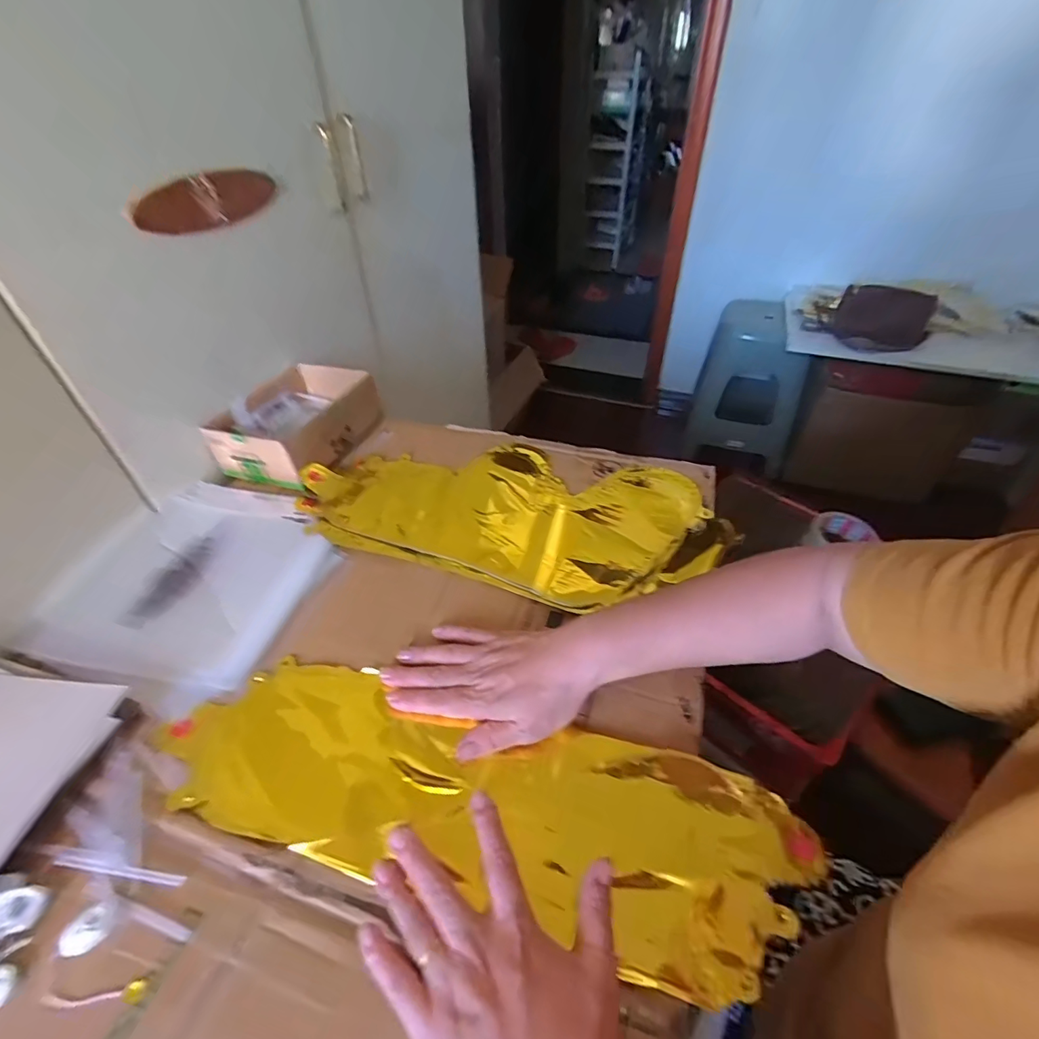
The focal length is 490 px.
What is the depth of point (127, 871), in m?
0.30
